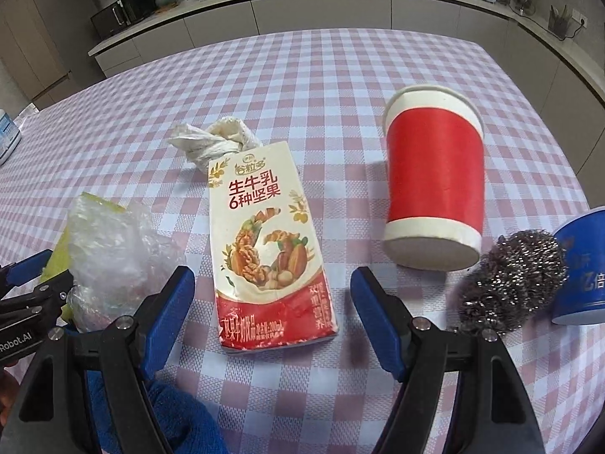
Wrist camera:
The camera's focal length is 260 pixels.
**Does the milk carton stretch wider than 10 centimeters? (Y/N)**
N

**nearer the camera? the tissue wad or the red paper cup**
the red paper cup

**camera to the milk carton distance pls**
11.6 centimeters

